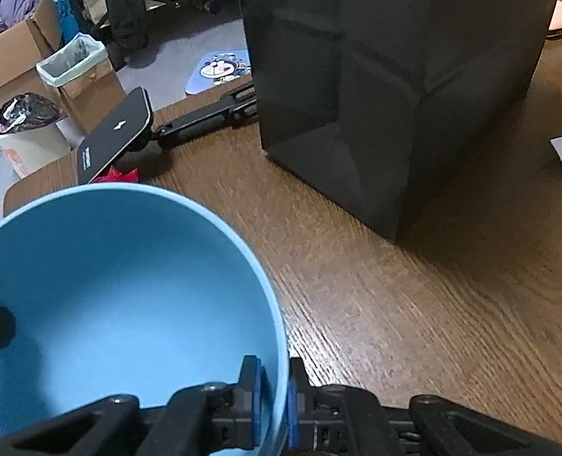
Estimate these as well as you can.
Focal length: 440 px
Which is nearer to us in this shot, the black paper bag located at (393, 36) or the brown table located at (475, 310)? The black paper bag, I think.
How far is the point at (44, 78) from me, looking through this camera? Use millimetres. Approximately 1358 mm.
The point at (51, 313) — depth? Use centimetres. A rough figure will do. Its depth is about 18 cm.
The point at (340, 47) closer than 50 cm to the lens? yes
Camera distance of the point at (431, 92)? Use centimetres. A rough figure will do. 19 cm, roughly.
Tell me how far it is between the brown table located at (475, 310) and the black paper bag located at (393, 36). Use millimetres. roughly 178 mm
